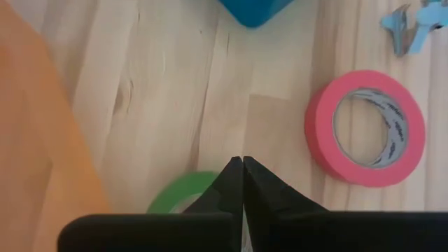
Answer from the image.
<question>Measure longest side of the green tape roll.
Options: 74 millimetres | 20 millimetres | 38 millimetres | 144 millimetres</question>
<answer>74 millimetres</answer>
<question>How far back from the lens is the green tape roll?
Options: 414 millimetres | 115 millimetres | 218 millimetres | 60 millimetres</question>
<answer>218 millimetres</answer>
